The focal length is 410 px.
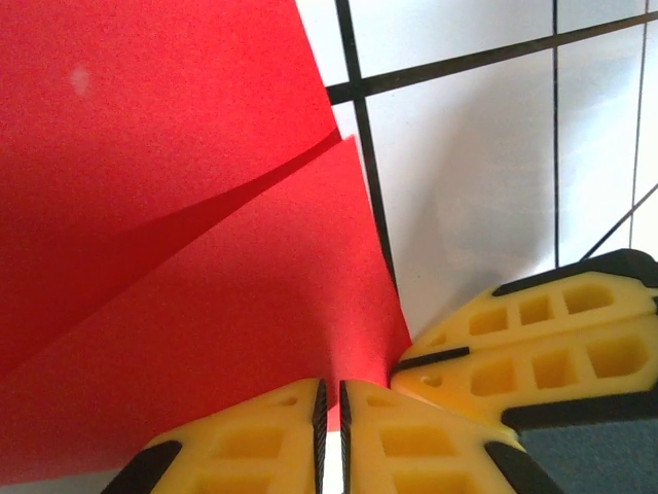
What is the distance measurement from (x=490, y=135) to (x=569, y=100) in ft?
0.19

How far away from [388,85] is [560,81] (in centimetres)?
9.6

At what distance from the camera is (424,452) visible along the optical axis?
7.1 centimetres

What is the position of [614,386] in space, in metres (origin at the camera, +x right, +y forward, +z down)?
(0.054, 0.076, 0.026)

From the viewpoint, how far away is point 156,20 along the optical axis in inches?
2.47

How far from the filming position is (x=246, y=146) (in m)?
0.08

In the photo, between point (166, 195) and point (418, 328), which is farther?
point (418, 328)

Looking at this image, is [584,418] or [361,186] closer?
[584,418]

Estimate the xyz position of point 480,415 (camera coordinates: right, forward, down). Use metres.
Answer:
(0.032, 0.085, 0.035)

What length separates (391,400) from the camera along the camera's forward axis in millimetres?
78

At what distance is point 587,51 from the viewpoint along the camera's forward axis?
0.533ft

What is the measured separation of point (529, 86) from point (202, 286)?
129 millimetres

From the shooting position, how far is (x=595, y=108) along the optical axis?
0.580 ft

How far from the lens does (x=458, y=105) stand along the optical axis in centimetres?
11.5

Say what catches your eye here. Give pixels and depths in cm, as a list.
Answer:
- red paper (154,206): 6.7 cm

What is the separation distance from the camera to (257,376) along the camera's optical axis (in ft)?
0.27

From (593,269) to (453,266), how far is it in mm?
37

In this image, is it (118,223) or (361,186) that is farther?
(361,186)
